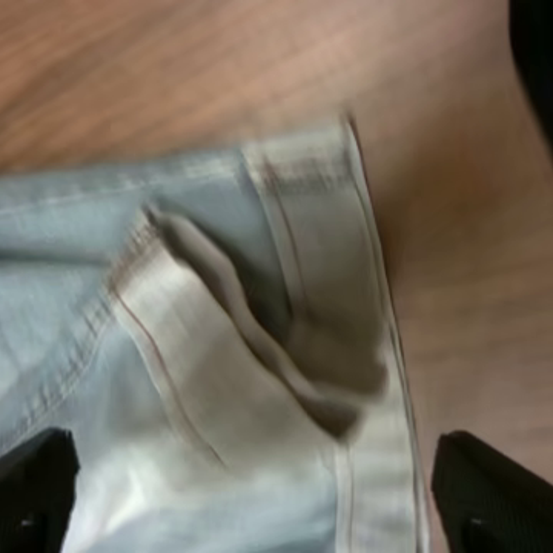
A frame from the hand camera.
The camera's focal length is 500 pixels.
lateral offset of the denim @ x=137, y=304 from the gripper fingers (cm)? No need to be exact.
5 centimeters left.

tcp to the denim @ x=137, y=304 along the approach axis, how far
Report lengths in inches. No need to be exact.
4 inches.

